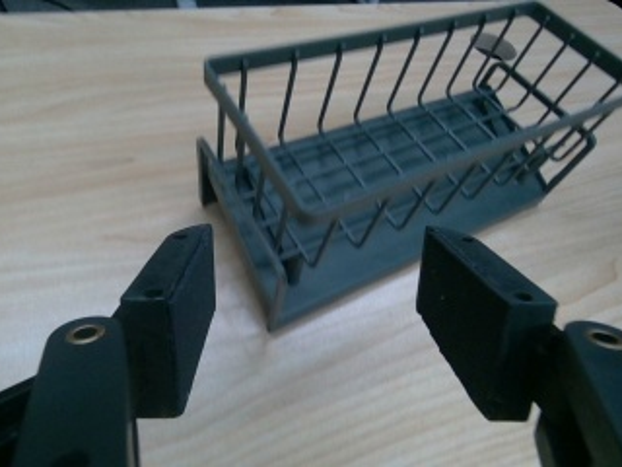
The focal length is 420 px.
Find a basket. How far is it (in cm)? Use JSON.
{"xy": [403, 129], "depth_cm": 27.8}
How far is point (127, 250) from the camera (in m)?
0.240
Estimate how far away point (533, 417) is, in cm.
22.1
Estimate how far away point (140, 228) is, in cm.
24.9
